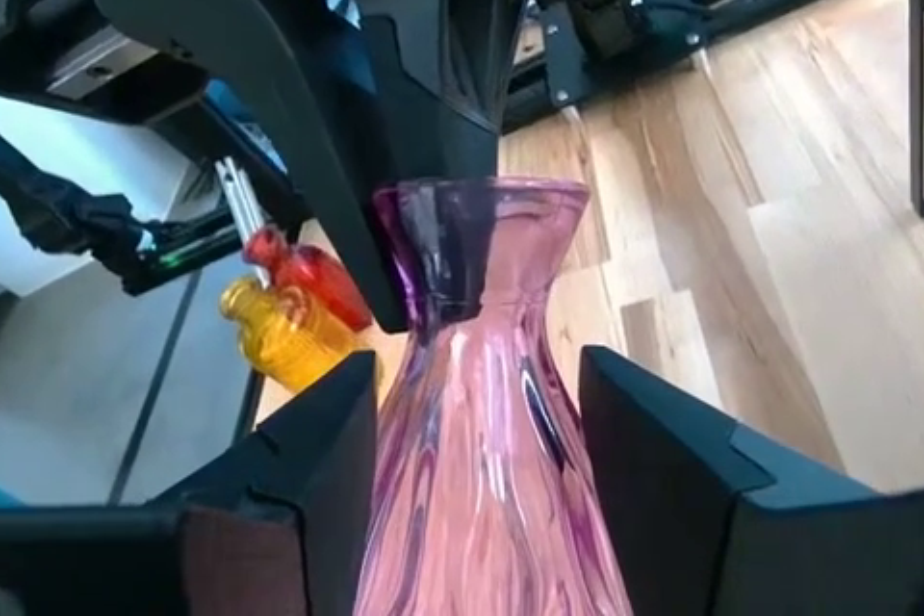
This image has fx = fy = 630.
(1) In the gripper's camera frame: up or down to point at the tall pink vase seen at [489, 547]?
Solution: Down.
